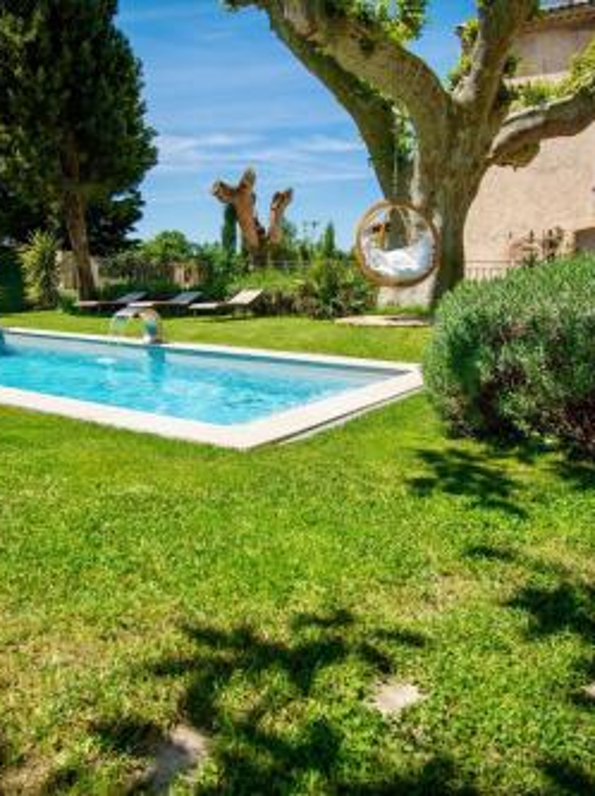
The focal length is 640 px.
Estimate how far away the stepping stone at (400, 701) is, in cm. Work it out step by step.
Opposite edges: (369, 697), (426, 697)
Actual size: about 20.6 cm
Size in pixels = 426 - 369 = 57 px
Depth = focal length * actual size / size in pixels = 640 * 20.6 / 57 = 231.3 cm
